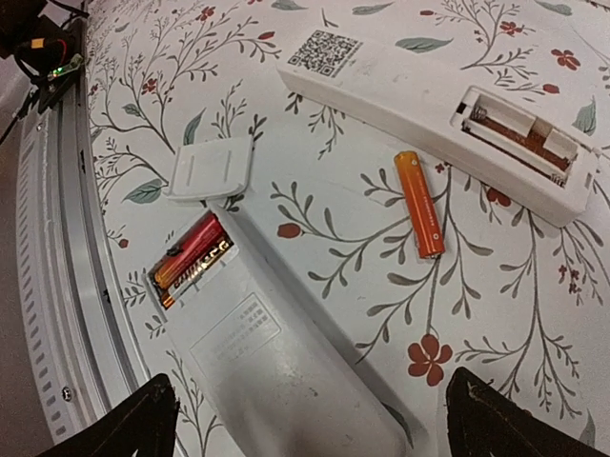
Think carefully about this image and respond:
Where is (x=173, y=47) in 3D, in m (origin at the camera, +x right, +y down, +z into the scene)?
(-0.104, -0.141, 0.215)

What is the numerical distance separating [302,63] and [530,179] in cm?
10.9

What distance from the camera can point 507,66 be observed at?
0.129 metres

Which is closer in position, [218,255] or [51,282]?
[218,255]

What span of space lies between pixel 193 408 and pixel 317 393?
2.72 inches

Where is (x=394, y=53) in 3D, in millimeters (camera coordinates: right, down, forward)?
(38, -76, 125)

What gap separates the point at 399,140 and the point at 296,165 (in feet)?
0.157

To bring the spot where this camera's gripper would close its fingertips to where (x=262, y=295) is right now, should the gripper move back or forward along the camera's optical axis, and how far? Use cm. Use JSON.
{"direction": "forward", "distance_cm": 2.5}

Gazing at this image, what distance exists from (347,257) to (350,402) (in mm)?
56

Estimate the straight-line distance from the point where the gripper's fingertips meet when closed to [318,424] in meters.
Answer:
0.017

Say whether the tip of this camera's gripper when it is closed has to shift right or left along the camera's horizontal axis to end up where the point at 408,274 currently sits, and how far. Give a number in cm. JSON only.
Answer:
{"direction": "right", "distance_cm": 3.8}

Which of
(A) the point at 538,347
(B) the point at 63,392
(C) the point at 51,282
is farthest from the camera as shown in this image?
(C) the point at 51,282

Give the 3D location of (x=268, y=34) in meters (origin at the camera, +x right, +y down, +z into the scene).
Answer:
(-0.024, -0.123, 0.183)

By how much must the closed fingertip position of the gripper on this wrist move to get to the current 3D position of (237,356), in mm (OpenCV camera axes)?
(-27, -4, 19)

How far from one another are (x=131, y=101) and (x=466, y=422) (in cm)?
27.3

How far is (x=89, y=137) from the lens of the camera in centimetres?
21.8

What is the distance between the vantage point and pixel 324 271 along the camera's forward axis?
0.130 m

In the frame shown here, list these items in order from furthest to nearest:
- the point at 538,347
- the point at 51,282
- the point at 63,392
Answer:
the point at 51,282
the point at 63,392
the point at 538,347

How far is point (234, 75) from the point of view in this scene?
0.590ft

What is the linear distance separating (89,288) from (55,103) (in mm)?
245

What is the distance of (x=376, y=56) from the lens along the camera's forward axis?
0.127 meters

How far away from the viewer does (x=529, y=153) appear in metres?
0.104

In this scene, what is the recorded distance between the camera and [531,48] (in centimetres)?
12.7

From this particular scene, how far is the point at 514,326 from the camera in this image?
0.101 m

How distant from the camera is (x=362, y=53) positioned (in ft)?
0.426

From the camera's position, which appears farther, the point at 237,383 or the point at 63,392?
the point at 63,392
